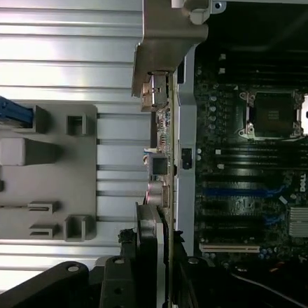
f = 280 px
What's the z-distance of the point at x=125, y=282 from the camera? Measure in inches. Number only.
3.5
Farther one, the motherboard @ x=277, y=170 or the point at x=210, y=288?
motherboard @ x=277, y=170
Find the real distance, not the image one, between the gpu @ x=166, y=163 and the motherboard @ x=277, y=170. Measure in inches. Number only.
13.1
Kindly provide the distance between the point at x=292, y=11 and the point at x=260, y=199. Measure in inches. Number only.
9.9
